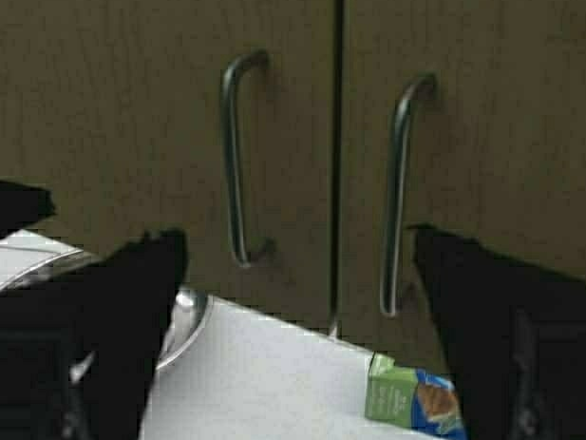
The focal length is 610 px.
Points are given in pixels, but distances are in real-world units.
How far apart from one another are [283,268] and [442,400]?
35.4 cm

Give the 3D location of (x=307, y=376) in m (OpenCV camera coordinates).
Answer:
(0.016, 0.173, 0.676)

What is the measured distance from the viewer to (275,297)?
0.301m

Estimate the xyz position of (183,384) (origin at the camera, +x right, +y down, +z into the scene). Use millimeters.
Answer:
(-118, 178, 670)

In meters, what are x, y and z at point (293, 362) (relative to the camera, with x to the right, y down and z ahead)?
(0.001, 0.161, 0.695)

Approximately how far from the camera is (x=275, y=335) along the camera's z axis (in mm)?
729

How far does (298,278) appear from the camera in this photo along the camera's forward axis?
0.947ft

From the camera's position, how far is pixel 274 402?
646 mm

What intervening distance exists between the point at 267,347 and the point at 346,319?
0.450 m

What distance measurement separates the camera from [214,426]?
2.040 ft

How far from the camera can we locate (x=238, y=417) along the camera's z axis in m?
0.630

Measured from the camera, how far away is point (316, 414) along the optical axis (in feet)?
2.072

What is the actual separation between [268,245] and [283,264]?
0.012 meters

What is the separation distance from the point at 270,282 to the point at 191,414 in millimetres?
387

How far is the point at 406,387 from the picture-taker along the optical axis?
1.913ft

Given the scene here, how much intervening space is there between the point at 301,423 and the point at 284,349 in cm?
10.8

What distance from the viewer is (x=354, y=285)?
0.269m
